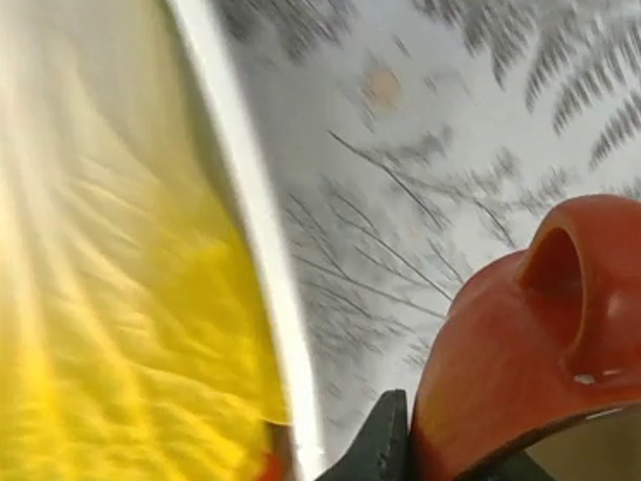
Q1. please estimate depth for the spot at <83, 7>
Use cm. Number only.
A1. 19

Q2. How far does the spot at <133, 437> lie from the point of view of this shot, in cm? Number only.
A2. 21

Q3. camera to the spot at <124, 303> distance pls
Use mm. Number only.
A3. 207

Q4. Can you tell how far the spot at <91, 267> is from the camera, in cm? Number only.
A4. 21

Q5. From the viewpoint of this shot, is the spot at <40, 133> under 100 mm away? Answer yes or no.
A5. No

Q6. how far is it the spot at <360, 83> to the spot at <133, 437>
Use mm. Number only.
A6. 138

